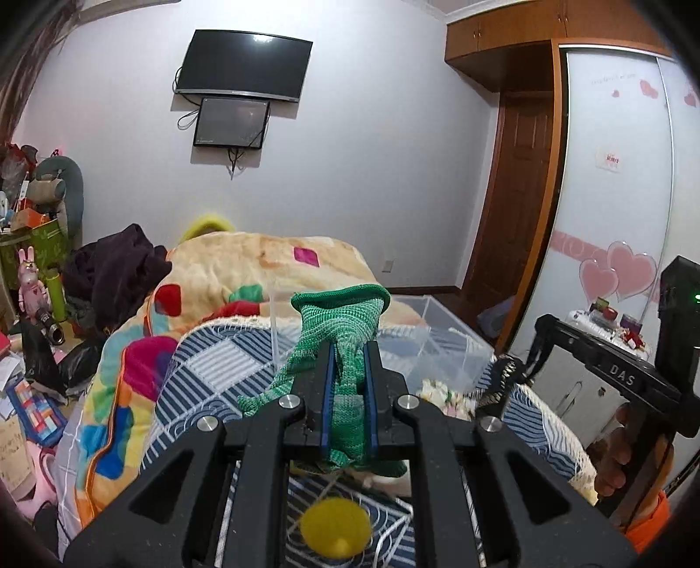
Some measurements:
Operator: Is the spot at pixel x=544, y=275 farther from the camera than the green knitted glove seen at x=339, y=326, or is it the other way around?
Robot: the spot at pixel x=544, y=275
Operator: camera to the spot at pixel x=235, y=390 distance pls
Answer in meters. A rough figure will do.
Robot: around 0.25 meters
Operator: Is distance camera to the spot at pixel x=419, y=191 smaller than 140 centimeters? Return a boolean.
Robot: false
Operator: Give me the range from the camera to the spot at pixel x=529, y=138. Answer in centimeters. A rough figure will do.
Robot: around 158 centimeters
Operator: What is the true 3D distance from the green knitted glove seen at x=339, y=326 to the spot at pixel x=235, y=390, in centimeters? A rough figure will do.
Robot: around 20 centimeters
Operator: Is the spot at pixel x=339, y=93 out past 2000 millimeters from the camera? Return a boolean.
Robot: false
